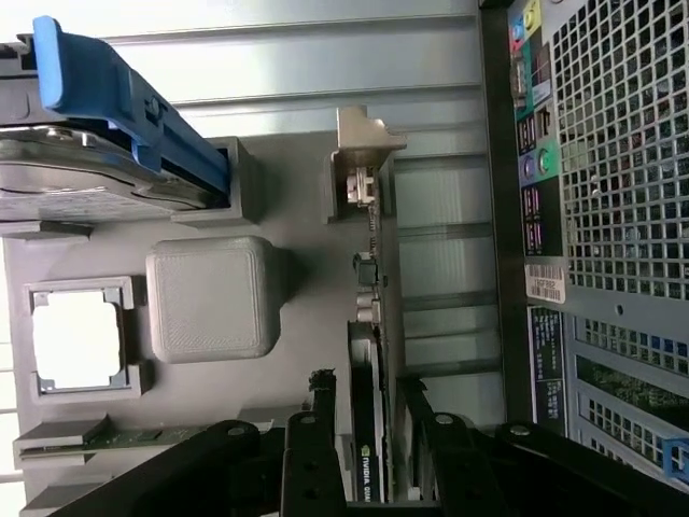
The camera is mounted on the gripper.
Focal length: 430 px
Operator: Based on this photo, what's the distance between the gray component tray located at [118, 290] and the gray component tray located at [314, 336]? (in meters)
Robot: 0.107 m.
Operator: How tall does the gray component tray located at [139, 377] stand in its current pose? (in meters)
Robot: 0.025 m.
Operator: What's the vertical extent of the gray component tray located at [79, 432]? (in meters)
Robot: 0.037 m.
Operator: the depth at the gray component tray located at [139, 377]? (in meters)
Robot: 0.223 m.
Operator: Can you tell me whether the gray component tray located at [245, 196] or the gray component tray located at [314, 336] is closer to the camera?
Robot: The gray component tray located at [245, 196].
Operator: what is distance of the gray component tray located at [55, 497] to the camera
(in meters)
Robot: 0.221 m.
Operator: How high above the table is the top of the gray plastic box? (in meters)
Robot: 0.148 m.
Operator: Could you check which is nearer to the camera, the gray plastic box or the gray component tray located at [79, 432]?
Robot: The gray plastic box.
